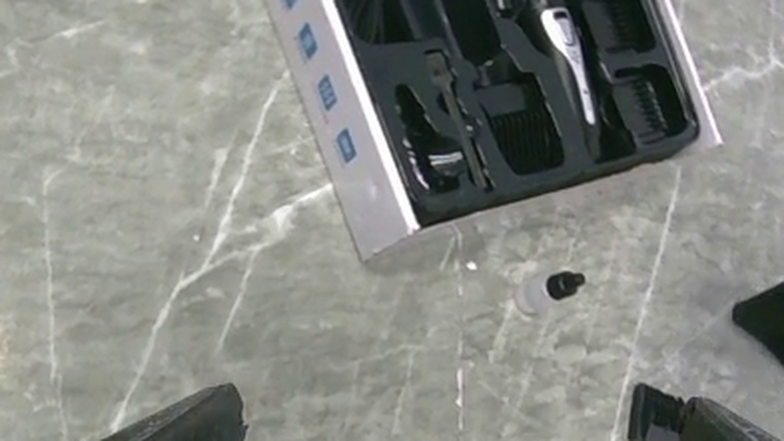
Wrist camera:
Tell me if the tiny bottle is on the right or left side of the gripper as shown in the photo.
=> right
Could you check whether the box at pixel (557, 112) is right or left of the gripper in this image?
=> right
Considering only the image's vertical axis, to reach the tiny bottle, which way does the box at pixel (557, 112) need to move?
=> down
